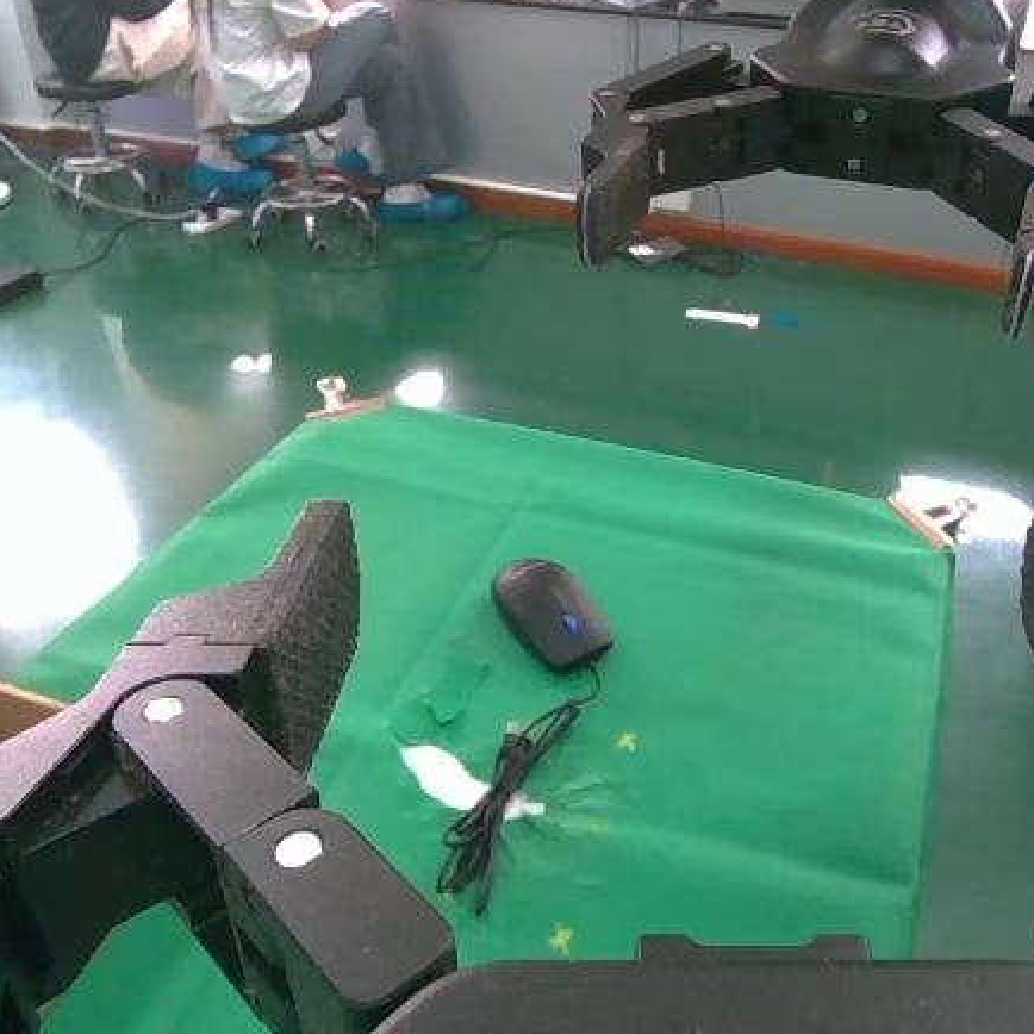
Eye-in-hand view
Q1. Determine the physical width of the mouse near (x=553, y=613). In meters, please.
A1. 0.063

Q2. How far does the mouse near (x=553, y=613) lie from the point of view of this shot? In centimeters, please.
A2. 72.3

